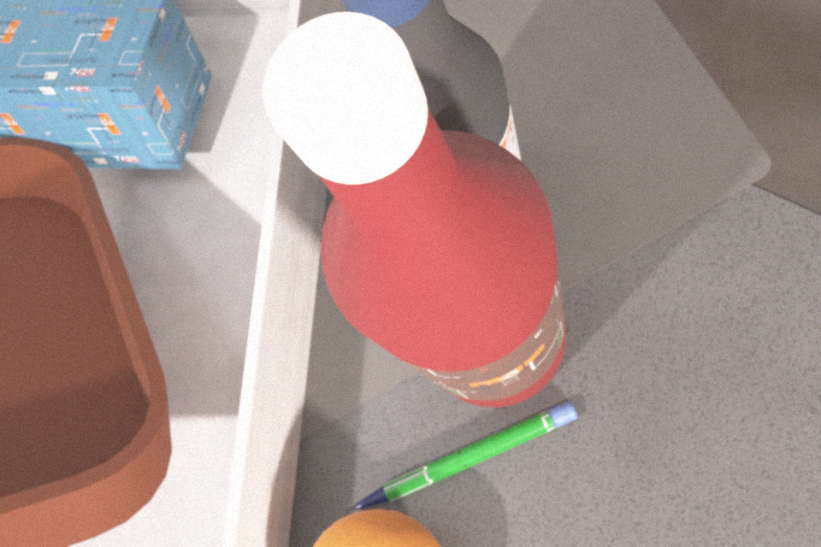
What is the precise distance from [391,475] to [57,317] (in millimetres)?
190

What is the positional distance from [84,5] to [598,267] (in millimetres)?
311

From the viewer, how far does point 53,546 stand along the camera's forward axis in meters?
0.36

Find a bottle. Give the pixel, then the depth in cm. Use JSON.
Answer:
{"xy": [420, 216], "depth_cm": 20.9}

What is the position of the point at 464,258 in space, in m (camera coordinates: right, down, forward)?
(0.015, -0.004, 0.236)

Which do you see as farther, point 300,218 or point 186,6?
point 186,6

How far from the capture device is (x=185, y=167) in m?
0.51

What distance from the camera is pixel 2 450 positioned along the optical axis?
38.6 cm

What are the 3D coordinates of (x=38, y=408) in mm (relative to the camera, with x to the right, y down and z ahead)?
(-174, 63, 404)

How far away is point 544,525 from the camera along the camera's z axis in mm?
430

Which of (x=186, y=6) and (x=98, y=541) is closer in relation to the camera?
(x=98, y=541)

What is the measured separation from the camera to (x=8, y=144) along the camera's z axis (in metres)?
0.47

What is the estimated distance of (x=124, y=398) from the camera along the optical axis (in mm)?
415

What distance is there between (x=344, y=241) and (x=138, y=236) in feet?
0.98

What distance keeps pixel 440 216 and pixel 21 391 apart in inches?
11.03

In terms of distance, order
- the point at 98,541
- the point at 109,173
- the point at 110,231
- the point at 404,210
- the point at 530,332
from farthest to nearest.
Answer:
the point at 109,173 → the point at 98,541 → the point at 110,231 → the point at 530,332 → the point at 404,210

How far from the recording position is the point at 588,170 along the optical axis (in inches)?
18.35

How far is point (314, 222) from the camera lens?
47.3 centimetres
